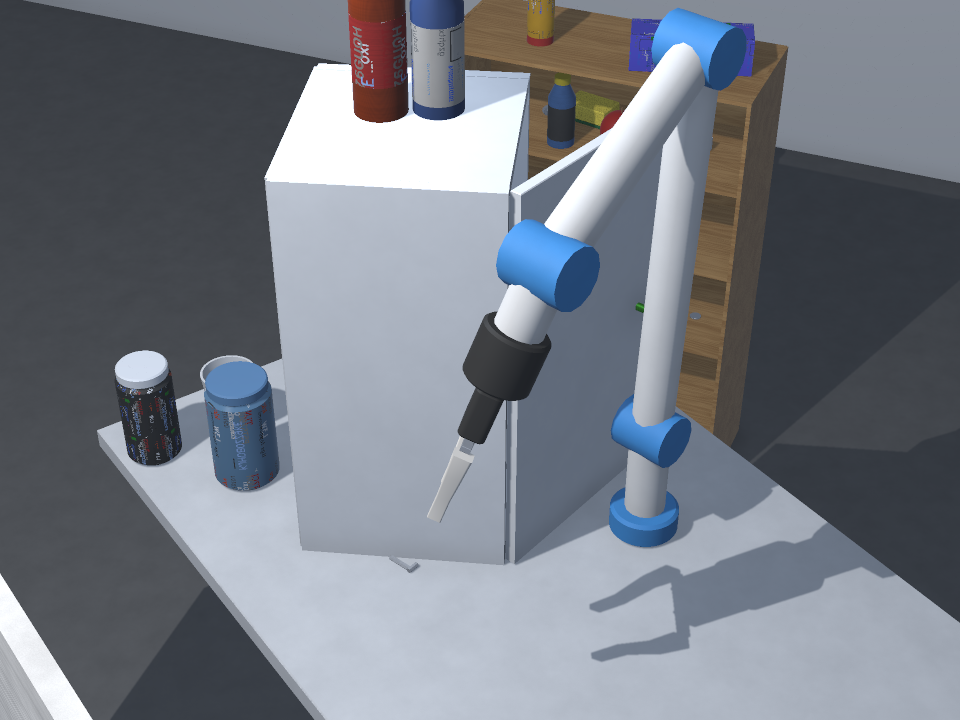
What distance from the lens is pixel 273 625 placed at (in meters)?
1.72

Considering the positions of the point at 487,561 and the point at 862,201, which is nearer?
the point at 487,561

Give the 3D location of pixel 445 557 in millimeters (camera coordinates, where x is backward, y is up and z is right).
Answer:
(-1799, -236, -41)

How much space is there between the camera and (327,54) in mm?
4804

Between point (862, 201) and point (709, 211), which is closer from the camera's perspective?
point (709, 211)

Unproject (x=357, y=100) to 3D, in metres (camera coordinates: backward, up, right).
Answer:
(-1.615, 0.279, -0.131)

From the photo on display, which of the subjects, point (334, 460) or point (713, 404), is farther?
point (713, 404)

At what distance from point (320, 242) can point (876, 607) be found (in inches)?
30.23

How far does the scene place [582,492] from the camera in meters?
1.86

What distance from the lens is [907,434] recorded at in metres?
3.29

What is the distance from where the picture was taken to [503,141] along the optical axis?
5.194 feet

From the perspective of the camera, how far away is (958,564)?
296.0cm

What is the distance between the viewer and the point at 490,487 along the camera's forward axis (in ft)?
5.66

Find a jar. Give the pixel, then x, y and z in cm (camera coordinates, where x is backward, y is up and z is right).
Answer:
(148,408), at (-188.3, -6.1, -41.5)

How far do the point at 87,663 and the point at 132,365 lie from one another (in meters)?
1.07

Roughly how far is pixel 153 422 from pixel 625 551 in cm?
61.2

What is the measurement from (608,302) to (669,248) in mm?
147

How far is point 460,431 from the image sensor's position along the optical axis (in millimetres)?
1414
